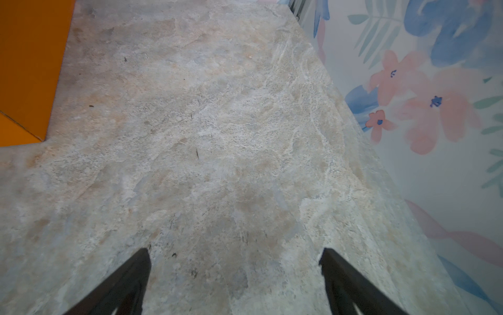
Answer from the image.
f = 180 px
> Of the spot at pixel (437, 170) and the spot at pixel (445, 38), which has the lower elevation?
The spot at pixel (437, 170)
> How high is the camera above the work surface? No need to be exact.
Approximately 175 millimetres
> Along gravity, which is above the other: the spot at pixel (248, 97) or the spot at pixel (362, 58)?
The spot at pixel (362, 58)
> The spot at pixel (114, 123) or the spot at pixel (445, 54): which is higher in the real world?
The spot at pixel (445, 54)
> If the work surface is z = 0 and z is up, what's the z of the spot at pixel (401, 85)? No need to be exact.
Approximately 42 millimetres
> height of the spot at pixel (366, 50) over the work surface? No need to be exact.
Approximately 36 millimetres
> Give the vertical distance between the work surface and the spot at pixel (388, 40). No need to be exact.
Approximately 62 millimetres
